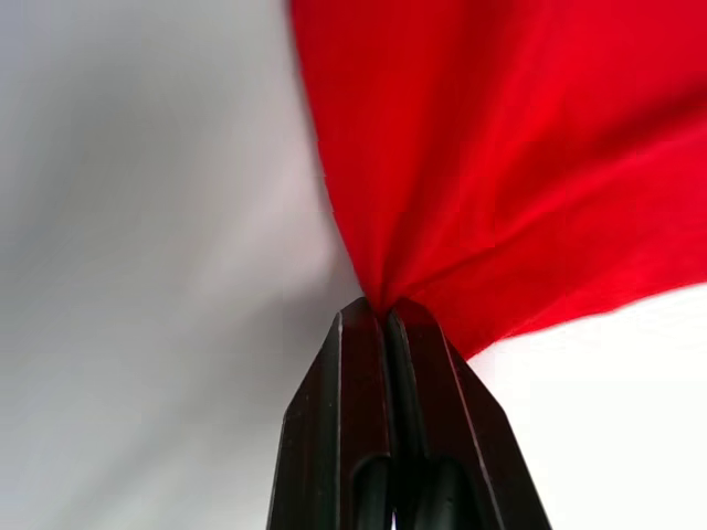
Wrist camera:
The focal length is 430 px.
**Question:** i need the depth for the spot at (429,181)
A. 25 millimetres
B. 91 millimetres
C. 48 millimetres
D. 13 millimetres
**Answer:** B.

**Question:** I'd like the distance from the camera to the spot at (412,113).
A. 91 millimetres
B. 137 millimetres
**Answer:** A.

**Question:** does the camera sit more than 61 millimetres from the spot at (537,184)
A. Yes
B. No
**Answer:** A.

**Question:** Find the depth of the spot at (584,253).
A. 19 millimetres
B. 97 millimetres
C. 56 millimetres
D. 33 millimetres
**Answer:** B.

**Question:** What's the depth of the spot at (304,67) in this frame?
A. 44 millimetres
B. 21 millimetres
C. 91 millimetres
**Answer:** C.

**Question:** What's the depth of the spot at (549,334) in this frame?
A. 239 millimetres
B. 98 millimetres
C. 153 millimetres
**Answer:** B.

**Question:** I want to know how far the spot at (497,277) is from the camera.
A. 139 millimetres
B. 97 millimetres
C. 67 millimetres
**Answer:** B.

